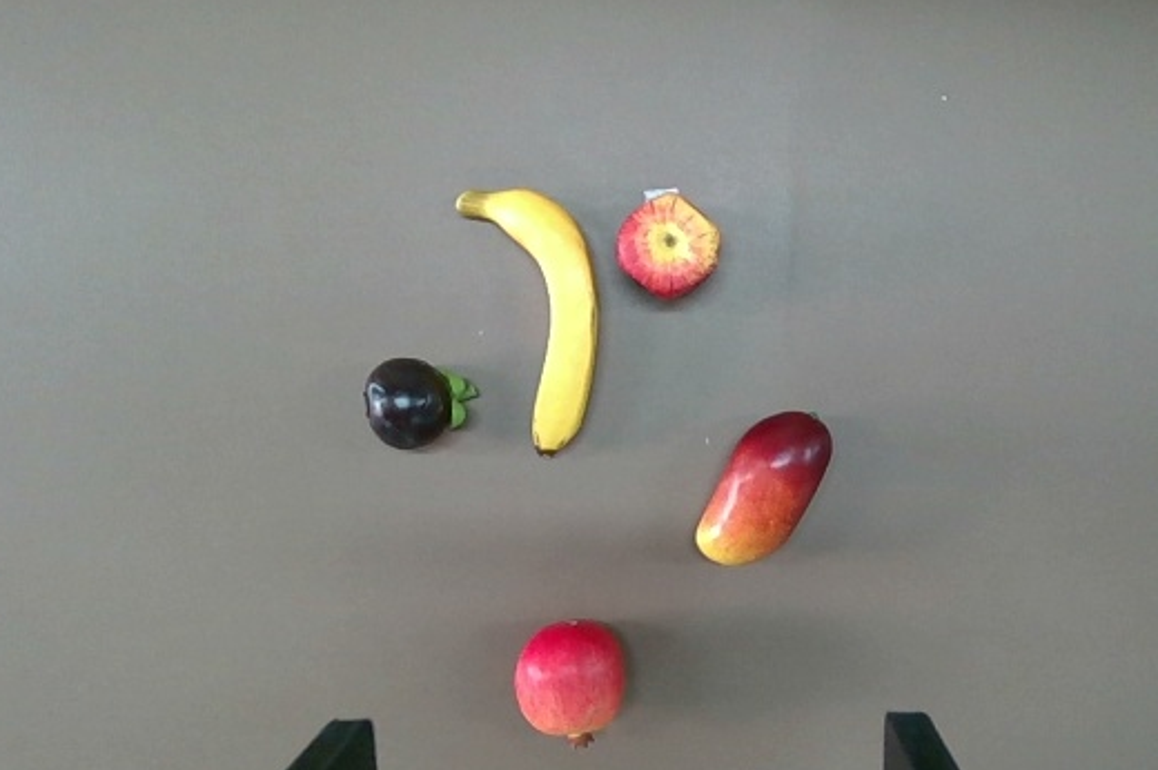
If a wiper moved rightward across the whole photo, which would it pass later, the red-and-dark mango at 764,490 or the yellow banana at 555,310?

the red-and-dark mango

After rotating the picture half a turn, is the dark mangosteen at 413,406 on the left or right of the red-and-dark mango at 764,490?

right

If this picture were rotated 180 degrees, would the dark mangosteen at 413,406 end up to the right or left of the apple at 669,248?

right

